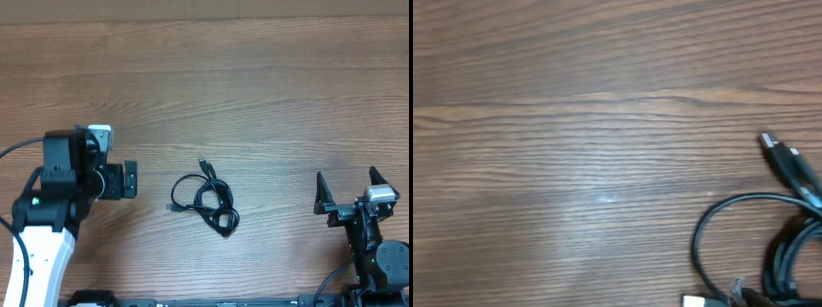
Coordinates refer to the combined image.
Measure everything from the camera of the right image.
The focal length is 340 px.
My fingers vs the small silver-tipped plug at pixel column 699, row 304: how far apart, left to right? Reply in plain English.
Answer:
In the left-right direction, the small silver-tipped plug at pixel column 699, row 304 is displaced from the claw by 9.5 cm right.
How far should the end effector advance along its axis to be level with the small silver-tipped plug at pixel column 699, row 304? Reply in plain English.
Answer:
The approach-axis offset between the TCP and the small silver-tipped plug at pixel column 699, row 304 is 10.8 cm.
